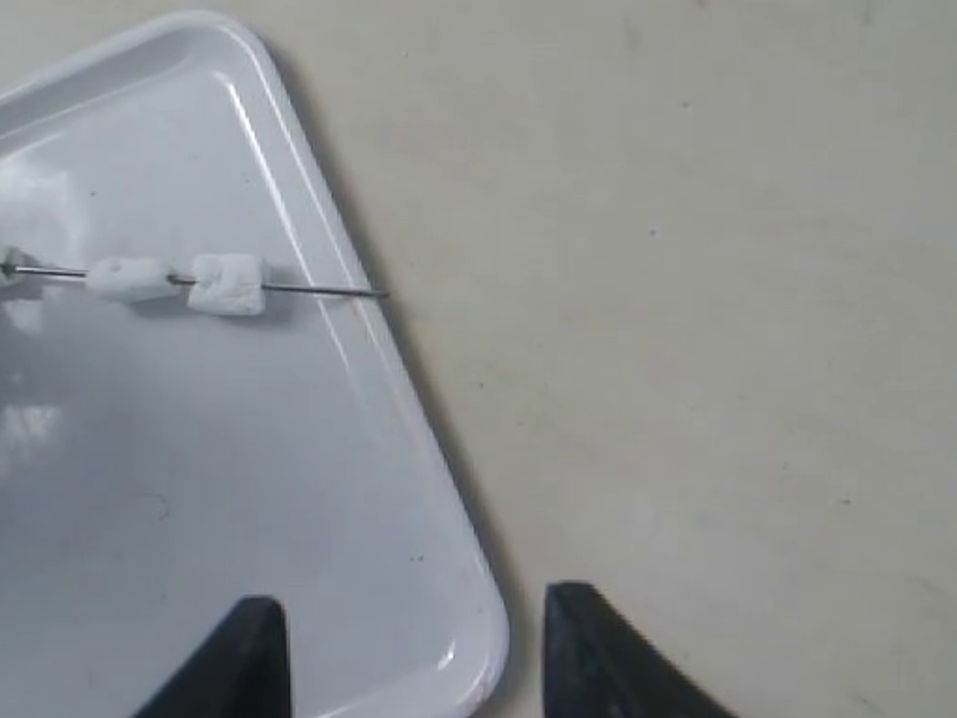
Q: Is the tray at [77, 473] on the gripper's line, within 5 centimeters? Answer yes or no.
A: No
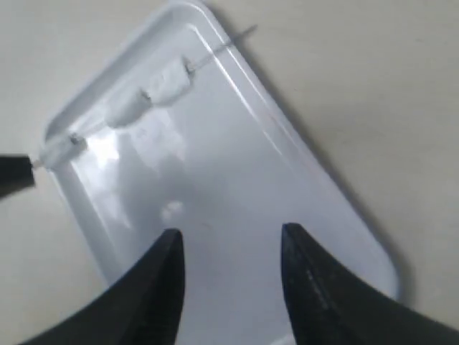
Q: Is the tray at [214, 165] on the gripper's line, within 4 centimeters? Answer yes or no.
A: Yes
